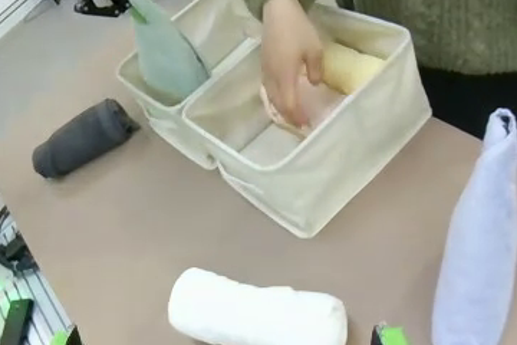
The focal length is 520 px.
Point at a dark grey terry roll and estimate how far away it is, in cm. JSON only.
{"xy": [98, 128], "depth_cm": 94.7}
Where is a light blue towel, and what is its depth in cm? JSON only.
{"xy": [471, 305], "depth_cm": 48.2}
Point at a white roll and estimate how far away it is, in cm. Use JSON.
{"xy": [287, 324], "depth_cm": 55.2}
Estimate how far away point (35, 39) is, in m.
3.793
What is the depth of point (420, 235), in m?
0.621
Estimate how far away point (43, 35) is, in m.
3.732
